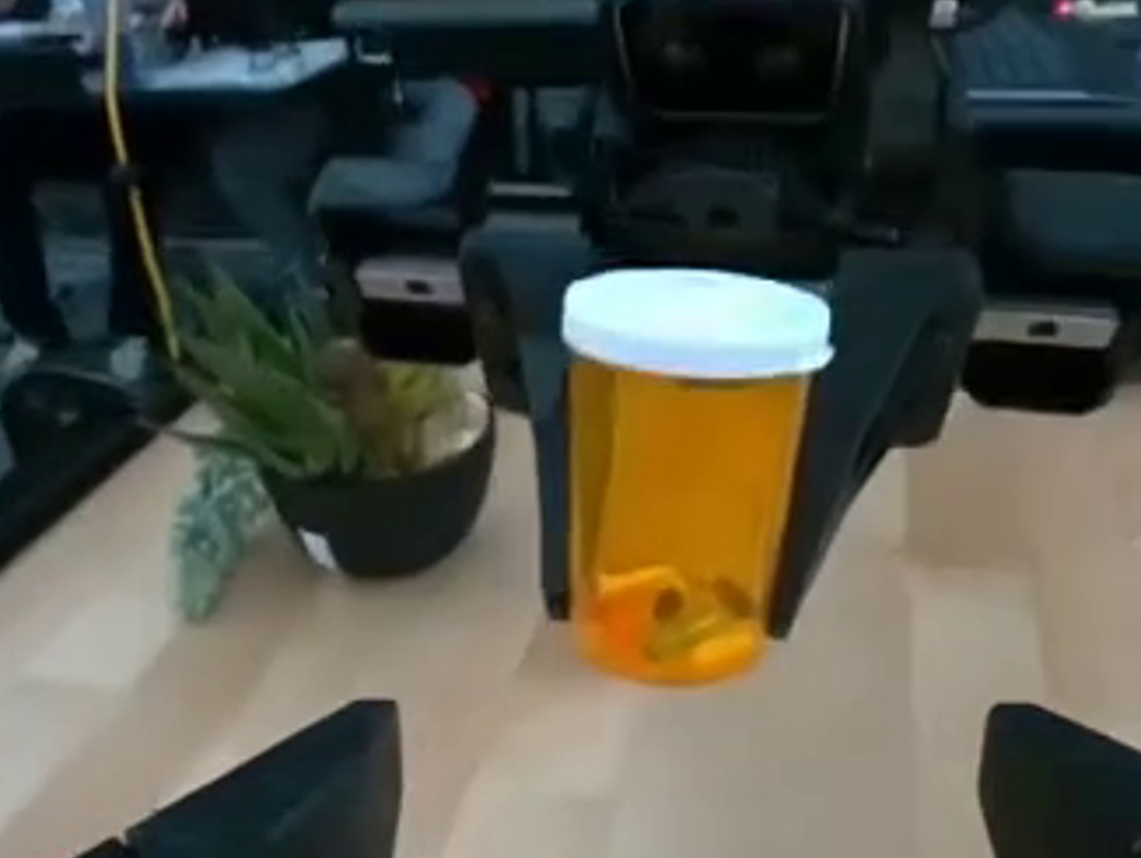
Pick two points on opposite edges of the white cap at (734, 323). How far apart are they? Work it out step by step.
Actual span ≈ 4.2 cm
Edges: (565, 323), (827, 323)
Apparent span = 827 - 565 = 262 px
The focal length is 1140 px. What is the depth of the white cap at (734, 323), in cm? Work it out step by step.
Distance = focal length * actual span / apparent span = 1140 * 4.2 / 262 = 18.3 cm
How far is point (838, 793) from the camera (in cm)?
35.8
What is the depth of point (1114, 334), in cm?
24.2
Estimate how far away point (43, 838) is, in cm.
35.2
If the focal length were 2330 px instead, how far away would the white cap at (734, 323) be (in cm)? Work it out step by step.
Distance = focal length * actual span / apparent span = 2330 * 4.2 / 262 = 37.4 cm
